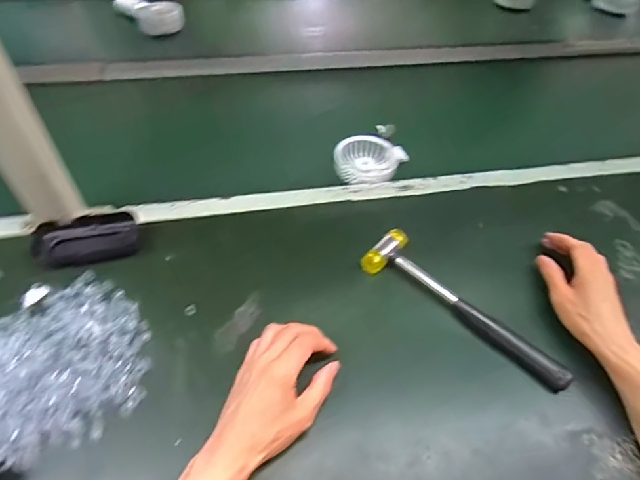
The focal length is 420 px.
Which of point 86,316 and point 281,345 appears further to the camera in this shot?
point 86,316

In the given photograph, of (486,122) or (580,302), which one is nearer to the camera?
(580,302)

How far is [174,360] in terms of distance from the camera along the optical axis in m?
0.413

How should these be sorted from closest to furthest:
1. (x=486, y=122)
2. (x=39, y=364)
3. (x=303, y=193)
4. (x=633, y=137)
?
1. (x=39, y=364)
2. (x=303, y=193)
3. (x=633, y=137)
4. (x=486, y=122)

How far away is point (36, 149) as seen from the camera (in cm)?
43.1

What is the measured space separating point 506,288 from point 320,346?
1.030 feet

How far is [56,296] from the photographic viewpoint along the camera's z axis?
0.448m

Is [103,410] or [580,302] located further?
[580,302]

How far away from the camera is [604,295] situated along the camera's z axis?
17.51 inches

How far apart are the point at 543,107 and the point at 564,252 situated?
96.1 centimetres

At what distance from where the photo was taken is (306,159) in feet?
4.266

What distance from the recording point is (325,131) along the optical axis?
126.5 centimetres

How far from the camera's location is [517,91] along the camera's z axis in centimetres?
129.3

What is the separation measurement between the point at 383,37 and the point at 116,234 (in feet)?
4.276

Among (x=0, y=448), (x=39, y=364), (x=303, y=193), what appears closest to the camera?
(x=0, y=448)

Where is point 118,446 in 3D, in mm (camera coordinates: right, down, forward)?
(-176, 180, 371)

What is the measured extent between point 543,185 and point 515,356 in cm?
30.2

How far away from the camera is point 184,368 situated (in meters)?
0.409

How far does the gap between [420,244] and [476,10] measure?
87.6 centimetres

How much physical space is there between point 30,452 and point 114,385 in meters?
0.078

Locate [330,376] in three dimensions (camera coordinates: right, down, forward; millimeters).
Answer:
(9, 125, 389)

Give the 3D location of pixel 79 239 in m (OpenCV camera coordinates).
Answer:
(-0.275, -0.001, 0.484)

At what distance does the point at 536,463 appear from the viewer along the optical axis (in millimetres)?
389
